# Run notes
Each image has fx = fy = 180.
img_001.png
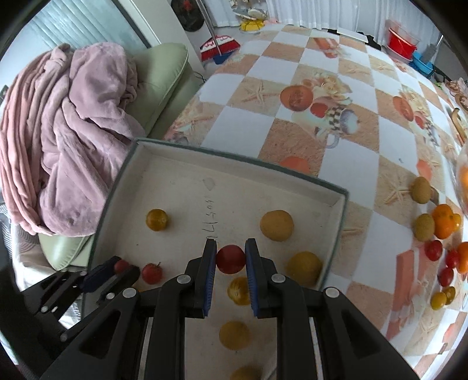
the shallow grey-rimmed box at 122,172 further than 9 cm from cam yes
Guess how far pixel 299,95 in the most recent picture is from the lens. Pixel 299,95 in the most recent picture sits about 18.3 cm away.
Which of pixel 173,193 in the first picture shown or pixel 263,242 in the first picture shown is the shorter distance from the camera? Should be pixel 263,242 in the first picture shown.
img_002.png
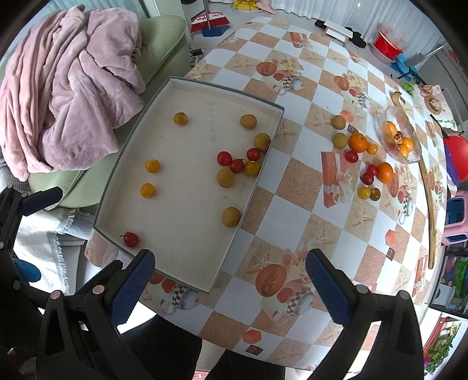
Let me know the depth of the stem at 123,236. Around 25.2 cm.
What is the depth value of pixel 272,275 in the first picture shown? That's 7.8 cm.
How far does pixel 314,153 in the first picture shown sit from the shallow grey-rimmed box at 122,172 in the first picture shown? About 19.8 cm apart.
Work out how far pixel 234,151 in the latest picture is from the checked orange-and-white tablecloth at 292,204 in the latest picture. Close to 11.7 cm.
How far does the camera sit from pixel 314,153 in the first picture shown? Pixel 314,153 in the first picture shown sits about 15.9 cm away.
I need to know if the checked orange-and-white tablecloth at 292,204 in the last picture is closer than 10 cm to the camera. no
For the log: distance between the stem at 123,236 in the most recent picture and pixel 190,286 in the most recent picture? My estimate is 14.0 cm.
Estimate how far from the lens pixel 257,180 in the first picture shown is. I'd say 15.4 cm.
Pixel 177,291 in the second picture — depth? It's roughly 24.2 cm from the lens.
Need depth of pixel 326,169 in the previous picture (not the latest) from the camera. The camera is 15.1 cm from pixel 326,169 in the previous picture (not the latest).
